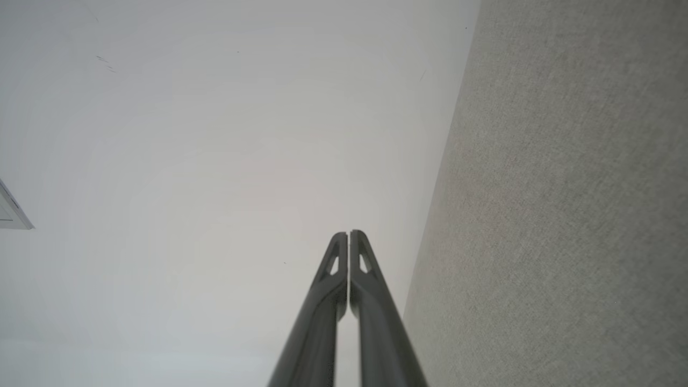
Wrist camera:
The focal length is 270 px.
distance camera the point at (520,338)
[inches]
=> approx. 7.7 in
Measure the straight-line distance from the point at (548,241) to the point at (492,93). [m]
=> approx. 0.148 m
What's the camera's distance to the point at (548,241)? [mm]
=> approx. 173 mm
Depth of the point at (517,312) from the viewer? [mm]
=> approx. 200 mm
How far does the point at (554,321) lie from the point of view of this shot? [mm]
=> approx. 166 mm
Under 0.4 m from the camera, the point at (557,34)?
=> yes
